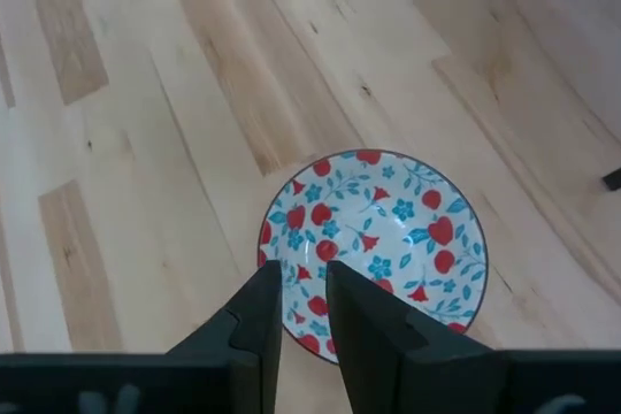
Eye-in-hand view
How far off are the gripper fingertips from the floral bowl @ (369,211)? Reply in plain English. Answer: The floral bowl @ (369,211) is located 14.8cm from the end effector's fingertips.
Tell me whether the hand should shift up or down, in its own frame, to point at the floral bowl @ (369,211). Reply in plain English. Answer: In the gripper's frame, the vertical direction toward the floral bowl @ (369,211) is down.
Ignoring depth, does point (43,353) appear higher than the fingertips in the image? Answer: No.
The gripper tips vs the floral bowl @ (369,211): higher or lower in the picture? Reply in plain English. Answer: The gripper tips are lower in the picture.
